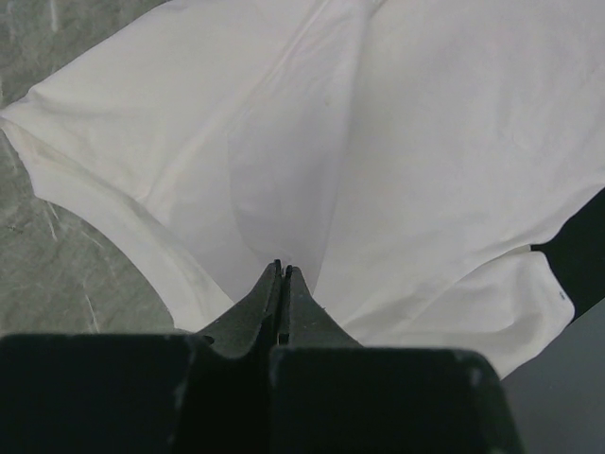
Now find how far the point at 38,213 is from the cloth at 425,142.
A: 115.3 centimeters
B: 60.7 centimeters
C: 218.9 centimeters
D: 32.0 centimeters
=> D
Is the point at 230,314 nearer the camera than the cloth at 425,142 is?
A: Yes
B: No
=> A
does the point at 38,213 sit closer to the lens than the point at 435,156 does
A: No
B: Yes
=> B
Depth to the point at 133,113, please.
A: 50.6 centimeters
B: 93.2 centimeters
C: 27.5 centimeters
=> C
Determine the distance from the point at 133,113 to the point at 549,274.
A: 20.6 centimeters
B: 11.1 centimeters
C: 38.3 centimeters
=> C
